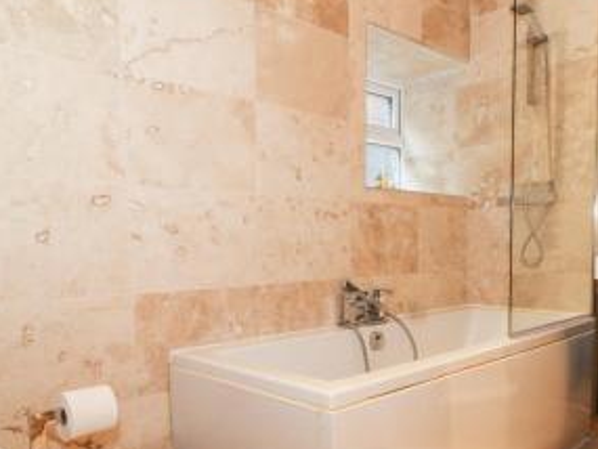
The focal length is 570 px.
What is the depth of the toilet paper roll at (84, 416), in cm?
142.8
